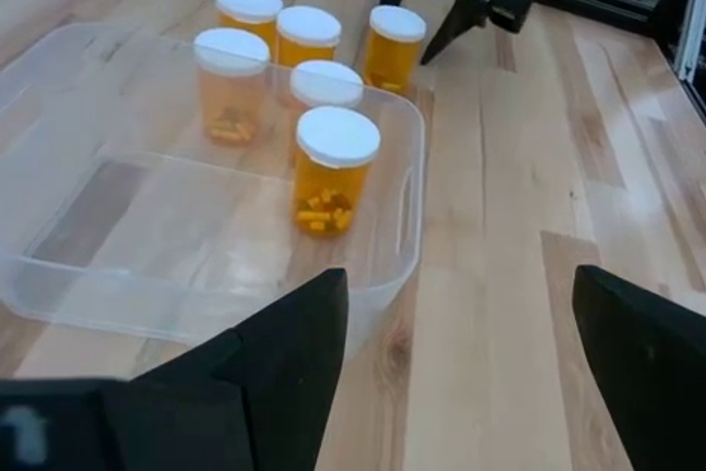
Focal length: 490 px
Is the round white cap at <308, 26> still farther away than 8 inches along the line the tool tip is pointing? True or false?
True.
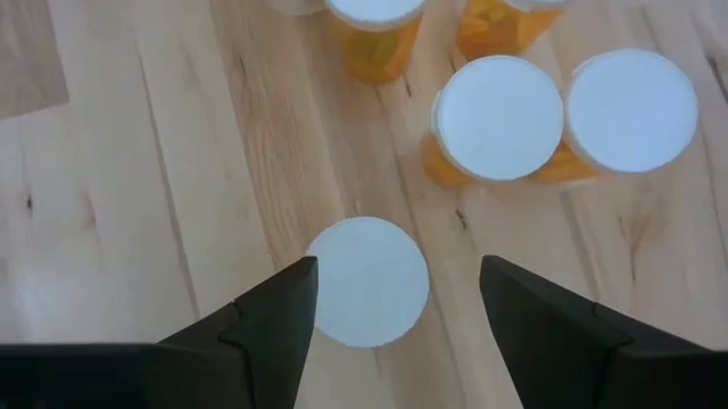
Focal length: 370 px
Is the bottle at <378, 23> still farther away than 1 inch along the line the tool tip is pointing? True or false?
True.
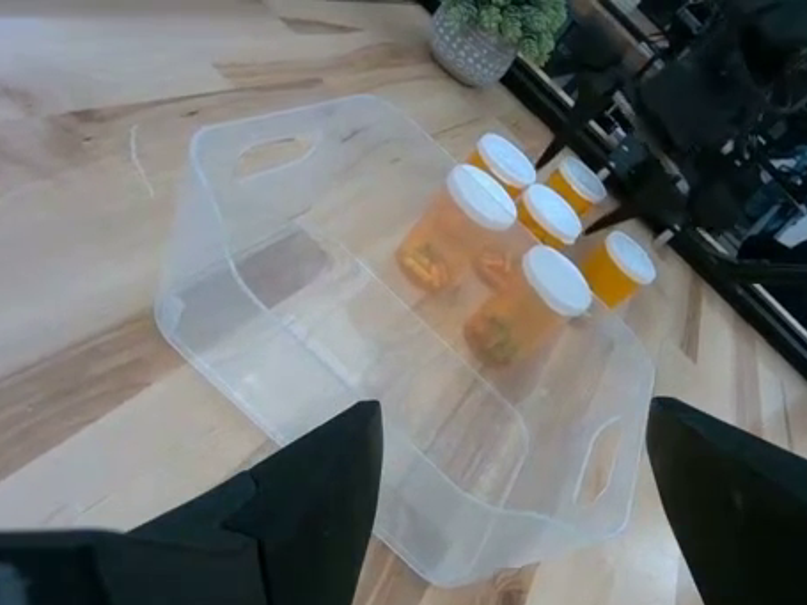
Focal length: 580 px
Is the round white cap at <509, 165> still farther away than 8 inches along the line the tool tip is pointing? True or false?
True.
